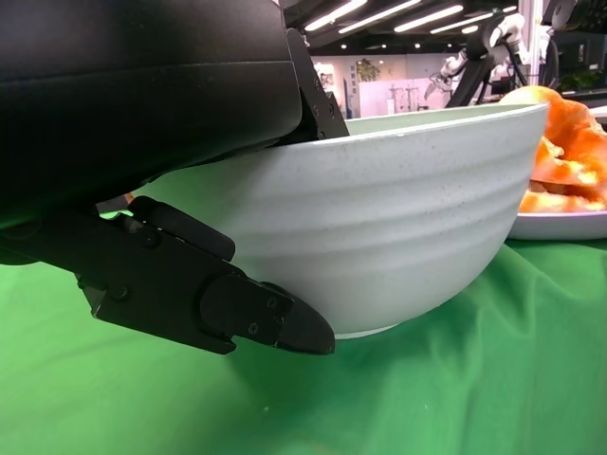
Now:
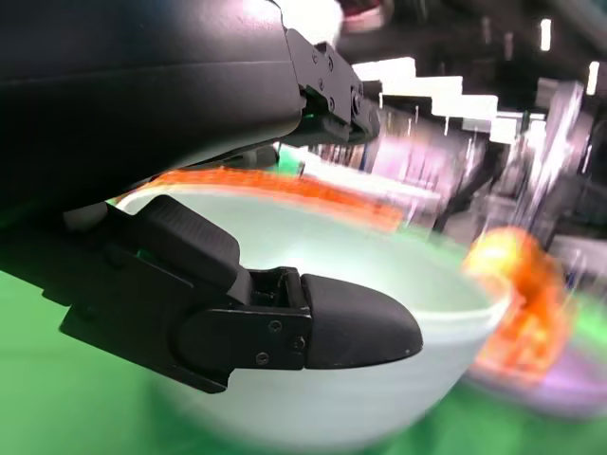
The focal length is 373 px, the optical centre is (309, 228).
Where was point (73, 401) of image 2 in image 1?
[154, 368]
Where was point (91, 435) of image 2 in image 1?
[182, 387]
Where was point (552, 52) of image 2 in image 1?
out of view
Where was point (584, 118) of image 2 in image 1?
out of view
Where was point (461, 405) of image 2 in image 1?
[531, 263]
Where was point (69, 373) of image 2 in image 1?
[141, 349]
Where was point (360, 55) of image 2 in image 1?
[310, 14]
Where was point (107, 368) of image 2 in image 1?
hidden
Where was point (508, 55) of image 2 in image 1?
out of view
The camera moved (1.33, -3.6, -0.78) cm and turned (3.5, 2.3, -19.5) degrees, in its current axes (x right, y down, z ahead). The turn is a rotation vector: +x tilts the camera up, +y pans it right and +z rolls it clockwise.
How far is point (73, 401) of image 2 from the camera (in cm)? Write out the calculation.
In image 1: (154, 368)
Lens distortion: small
Corrected for the turn = (154, 368) rotated by (-3.5, -2.3, 19.5) degrees = (89, 332)
Parallax in y = 332 − 401 = -69 px
Pixels from centre = 332 − 228 = 104 px
Depth = (focal length × move down − pixels from centre × move ahead) / parallax = (373 × (-3.6) − 104 × (-0.78)) / (-69) = (-1342.8 − (-81.12)) / (-69) = -1261.68 / (-69) = 18.3 cm
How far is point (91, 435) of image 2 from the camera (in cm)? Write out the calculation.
In image 1: (182, 387)
Lens distortion: small
Corrected for the turn = (182, 387) rotated by (-3.5, -2.3, 19.5) degrees = (110, 360)
Parallax in y = 360 − 435 = -75 px
Pixels from centre = 360 − 228 = 132 px
Depth = (focal length × move down − pixels from centre × move ahead) / parallax = (373 × (-3.6) − 132 × (-0.78)) / (-75) = (-1342.8 − (-102.96)) / (-75) = -1239.84 / (-75) = 16.5 cm
